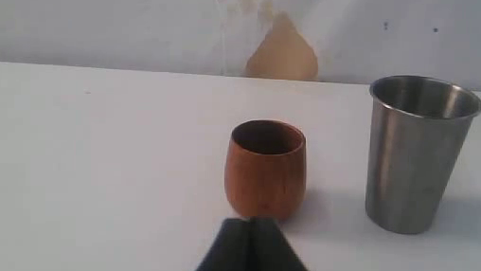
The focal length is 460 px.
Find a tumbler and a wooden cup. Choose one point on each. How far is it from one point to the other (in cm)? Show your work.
Tumbler: at (418, 153), depth ≈ 35.3 cm
Wooden cup: at (266, 170), depth ≈ 37.5 cm
Gap across the image ≈ 11.4 cm
Depth gap = 37.5 - 35.3 = 2.2 cm
Distance = √(gap across the image² + depth gap²) = √(11.4² + 2.2²) = 11.6 cm
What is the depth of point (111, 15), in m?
0.689
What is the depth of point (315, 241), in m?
0.391
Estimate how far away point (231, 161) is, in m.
0.396
